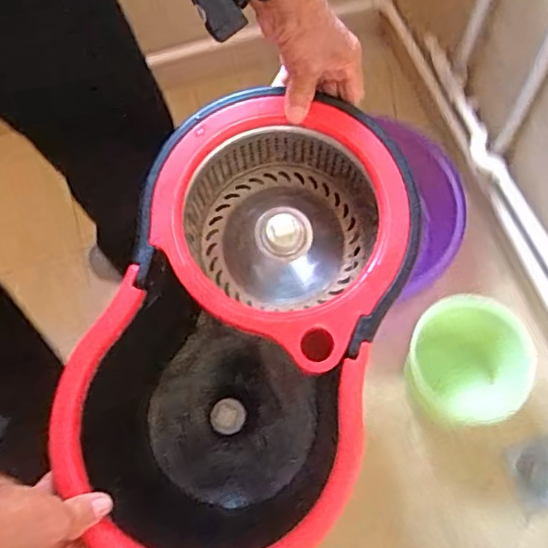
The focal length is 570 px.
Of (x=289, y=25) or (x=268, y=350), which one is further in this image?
(x=268, y=350)

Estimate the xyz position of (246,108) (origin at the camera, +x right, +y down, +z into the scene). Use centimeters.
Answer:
(-2.6, -16.0, 54.3)

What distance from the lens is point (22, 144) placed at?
44.33 inches

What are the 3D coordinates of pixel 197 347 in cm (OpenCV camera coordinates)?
(-9.2, 8.9, 70.6)

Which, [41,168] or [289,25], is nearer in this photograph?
[289,25]

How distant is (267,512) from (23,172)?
32.25 inches

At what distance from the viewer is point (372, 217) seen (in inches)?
24.32

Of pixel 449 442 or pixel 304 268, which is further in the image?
pixel 449 442

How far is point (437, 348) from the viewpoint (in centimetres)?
106.0

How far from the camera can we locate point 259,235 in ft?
1.924

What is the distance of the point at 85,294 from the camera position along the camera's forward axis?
109.4cm

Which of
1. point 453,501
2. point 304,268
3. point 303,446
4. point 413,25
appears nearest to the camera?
point 304,268

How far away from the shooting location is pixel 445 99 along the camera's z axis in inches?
40.37

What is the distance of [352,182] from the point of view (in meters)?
0.625

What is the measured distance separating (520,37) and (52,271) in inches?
35.34

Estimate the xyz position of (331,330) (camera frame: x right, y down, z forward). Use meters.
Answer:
(0.051, 0.048, 0.494)

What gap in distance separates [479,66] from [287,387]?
609 millimetres

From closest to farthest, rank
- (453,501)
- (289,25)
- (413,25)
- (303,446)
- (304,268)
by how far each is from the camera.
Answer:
(289,25), (304,268), (303,446), (453,501), (413,25)

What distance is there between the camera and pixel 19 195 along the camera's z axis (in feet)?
3.653

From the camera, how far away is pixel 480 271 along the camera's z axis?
3.625 feet

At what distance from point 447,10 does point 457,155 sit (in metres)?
0.290

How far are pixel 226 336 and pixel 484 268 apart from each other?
618 millimetres

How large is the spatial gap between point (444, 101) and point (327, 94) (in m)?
0.581
